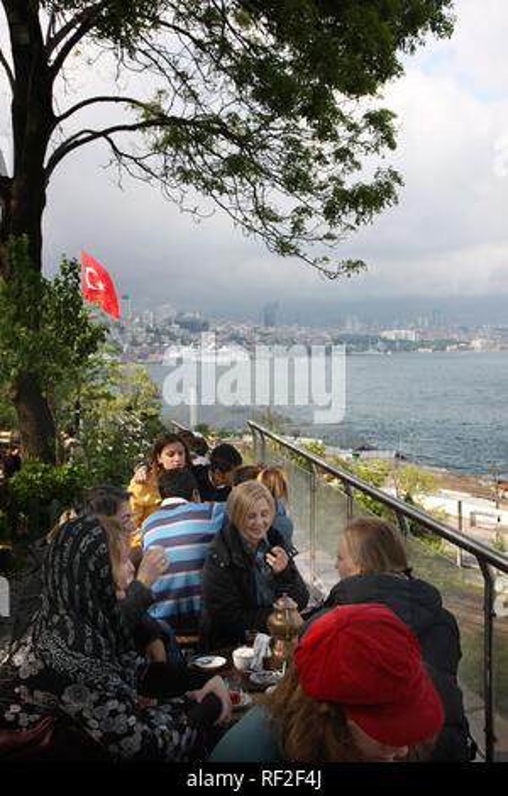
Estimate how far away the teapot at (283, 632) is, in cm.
314.1
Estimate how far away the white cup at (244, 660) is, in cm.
318.9
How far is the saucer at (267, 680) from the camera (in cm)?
305.7
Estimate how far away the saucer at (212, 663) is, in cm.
328.7
